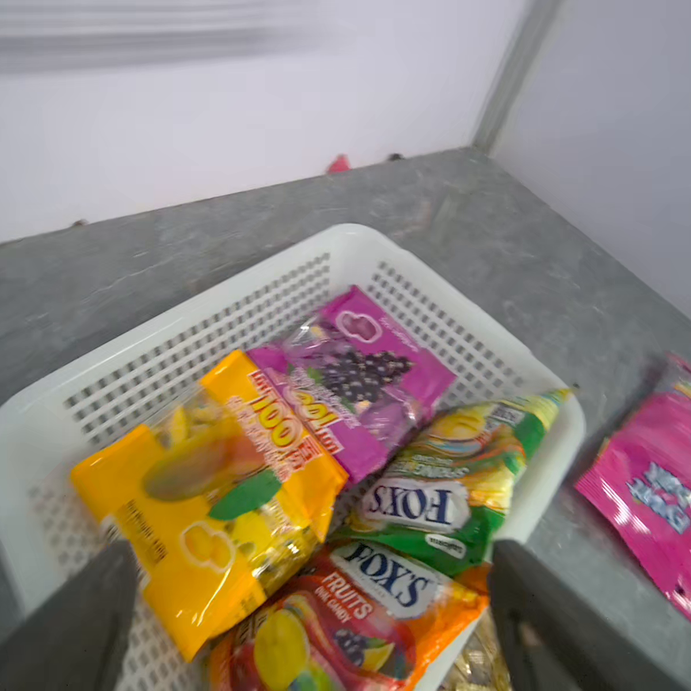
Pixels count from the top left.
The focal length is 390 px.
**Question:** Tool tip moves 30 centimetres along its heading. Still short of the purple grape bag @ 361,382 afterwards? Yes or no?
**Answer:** no

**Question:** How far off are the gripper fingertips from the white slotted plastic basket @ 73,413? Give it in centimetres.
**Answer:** 23.4 centimetres

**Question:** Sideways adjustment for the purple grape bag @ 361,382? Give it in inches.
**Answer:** 1.8 inches right

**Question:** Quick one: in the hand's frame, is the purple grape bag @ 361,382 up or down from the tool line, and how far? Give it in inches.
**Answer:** 3.6 inches down

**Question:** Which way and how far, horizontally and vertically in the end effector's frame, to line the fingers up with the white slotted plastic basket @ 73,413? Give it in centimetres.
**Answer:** 15.9 centimetres left, 7.4 centimetres down

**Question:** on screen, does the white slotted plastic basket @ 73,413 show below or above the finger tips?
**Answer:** above

